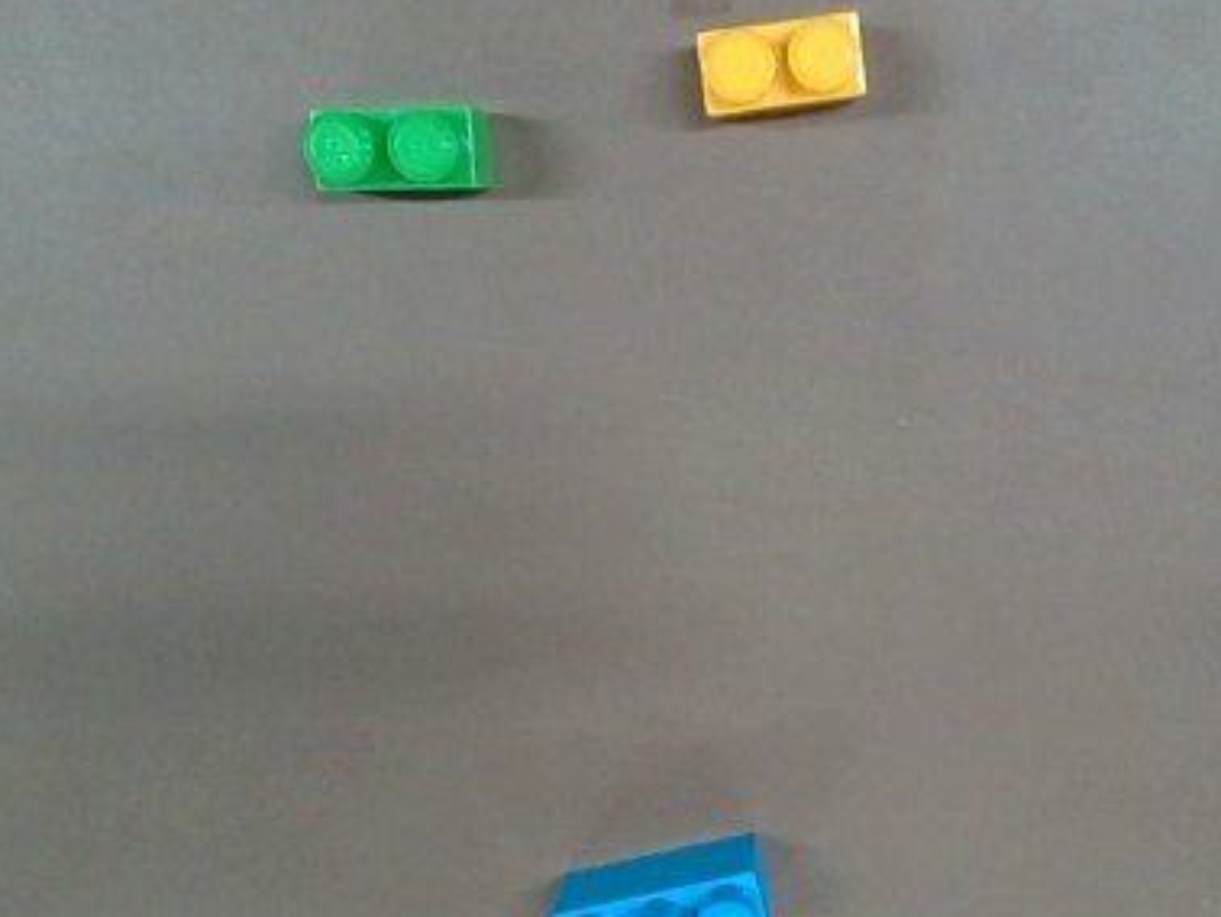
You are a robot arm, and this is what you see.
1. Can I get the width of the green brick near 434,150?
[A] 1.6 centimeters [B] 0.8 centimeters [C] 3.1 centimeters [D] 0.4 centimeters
[C] 3.1 centimeters
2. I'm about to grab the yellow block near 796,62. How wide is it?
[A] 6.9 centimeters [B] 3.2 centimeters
[B] 3.2 centimeters
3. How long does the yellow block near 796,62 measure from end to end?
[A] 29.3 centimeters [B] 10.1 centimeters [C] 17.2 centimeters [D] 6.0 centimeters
[D] 6.0 centimeters
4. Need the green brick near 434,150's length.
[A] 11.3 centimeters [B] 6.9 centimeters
[B] 6.9 centimeters
